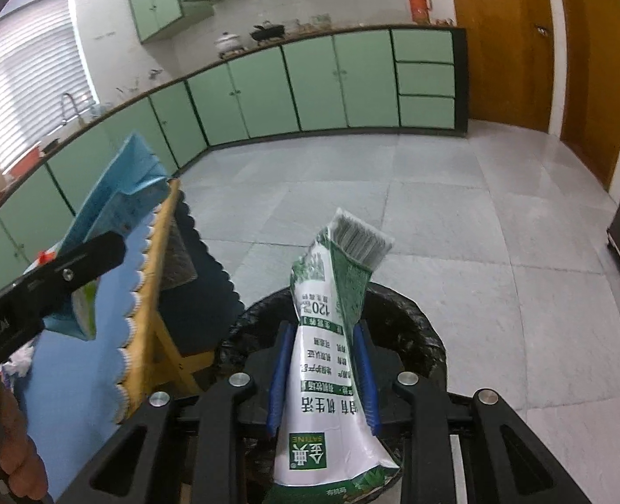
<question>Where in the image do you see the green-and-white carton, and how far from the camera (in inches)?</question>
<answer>333,354, 3.5 inches</answer>
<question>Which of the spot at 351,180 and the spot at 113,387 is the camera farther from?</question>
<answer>The spot at 351,180.</answer>
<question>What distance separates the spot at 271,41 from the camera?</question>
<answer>64.9 inches.</answer>
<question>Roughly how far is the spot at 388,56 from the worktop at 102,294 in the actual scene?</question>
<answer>70.4 inches.</answer>
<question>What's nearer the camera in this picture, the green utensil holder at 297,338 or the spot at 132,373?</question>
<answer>There isn't a green utensil holder in this view.</answer>
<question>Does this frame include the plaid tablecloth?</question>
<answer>No.</answer>
